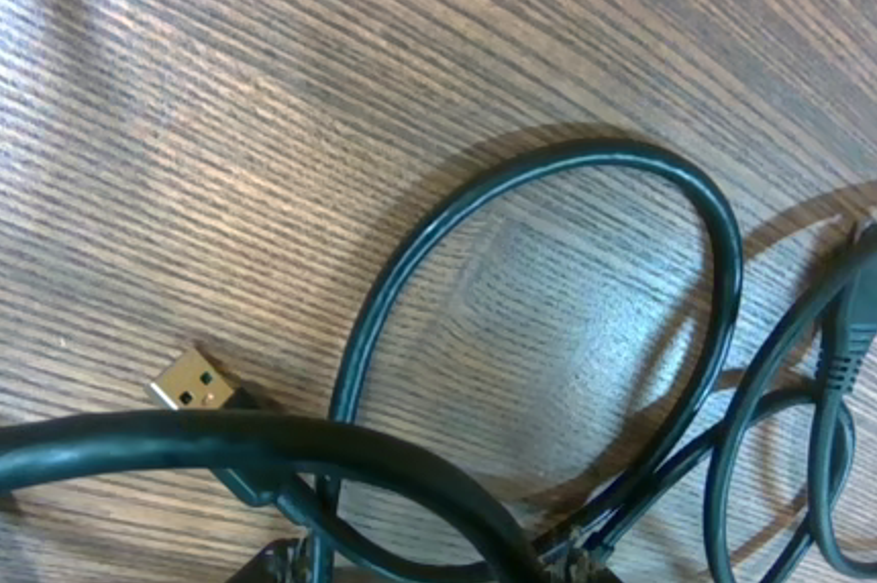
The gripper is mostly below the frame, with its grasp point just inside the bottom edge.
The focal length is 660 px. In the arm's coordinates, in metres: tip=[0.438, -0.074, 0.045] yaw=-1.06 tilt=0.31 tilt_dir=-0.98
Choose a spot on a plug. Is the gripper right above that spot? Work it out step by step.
Plug: at (188, 386)
Where the gripper would land: (359, 402)
Error right in the picture ~ -0.033 m
Error up in the picture ~ 0.008 m
Picture right, in the arm's axes = (cos(yaw), sin(yaw)) = (cos(-1.06), sin(-1.06)) = (0.489, -0.872)
Picture up, in the arm's axes = (-sin(yaw), cos(yaw)) = (0.872, 0.489)
Move = error right * picture right + error up * picture up = -0.033 * (0.489, -0.872) + 0.008 * (0.872, 0.489) = (-0.009, 0.033) m
Target = tip + move = (0.438, -0.074) + (-0.009, 0.033) = (0.429, -0.041) m
Length of the move = sqrt((-0.009)**2 + 0.033**2) = 0.034 m
Lined up (within 0.02 m)? 0.034 >= 0.02, so no
